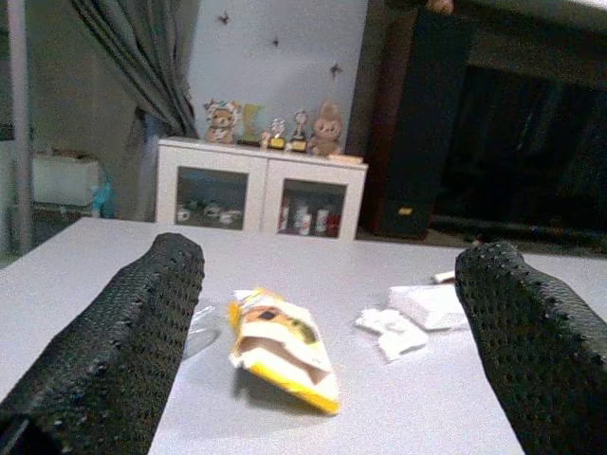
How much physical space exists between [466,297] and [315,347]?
13.81 inches

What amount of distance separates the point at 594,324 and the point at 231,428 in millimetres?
342

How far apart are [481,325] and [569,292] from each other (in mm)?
22

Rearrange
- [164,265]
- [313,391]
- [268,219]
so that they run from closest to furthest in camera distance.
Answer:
[164,265] → [313,391] → [268,219]

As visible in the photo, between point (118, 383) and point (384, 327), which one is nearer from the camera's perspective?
point (118, 383)

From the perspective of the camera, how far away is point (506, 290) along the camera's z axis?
8.1 centimetres

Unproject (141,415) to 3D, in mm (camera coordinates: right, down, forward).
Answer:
(-27, 33, 67)

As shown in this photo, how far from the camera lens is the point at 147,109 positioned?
1423 millimetres

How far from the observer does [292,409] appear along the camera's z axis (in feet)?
1.24

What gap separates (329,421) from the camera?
1.204ft

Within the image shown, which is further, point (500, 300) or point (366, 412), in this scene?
point (366, 412)

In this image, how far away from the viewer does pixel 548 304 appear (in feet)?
0.23

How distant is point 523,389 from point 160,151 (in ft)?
4.07

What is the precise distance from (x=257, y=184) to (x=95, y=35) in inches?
30.11

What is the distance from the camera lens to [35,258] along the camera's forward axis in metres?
0.63

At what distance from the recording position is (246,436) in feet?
1.10

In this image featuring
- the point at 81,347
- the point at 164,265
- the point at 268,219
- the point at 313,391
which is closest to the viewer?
the point at 81,347

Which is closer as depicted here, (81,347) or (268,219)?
(81,347)

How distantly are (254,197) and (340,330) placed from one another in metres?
0.81

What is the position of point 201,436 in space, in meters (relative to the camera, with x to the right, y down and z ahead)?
(-0.084, 0.182, 0.329)

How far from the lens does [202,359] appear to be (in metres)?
0.43

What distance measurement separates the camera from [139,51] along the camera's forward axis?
4.468ft

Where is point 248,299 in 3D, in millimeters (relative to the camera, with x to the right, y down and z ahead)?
(-66, 97, 496)
